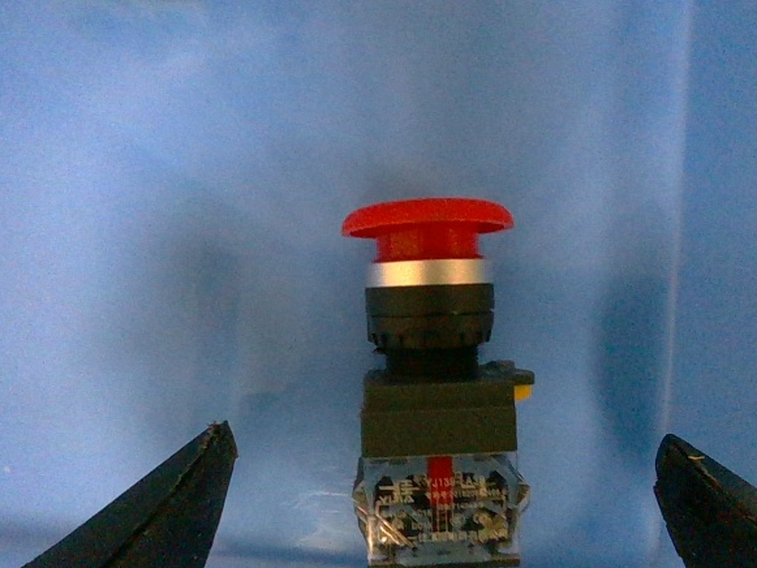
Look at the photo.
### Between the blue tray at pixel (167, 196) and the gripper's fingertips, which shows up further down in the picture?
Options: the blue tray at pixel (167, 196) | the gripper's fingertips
the gripper's fingertips

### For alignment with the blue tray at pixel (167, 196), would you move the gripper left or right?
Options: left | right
left

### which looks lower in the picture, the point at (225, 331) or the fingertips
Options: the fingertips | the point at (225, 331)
the fingertips

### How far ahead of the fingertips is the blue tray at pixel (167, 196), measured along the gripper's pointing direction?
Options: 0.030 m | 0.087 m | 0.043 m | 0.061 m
0.061 m

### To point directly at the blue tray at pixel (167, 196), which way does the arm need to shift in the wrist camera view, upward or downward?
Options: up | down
up

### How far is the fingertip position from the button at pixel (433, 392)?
0.008 m

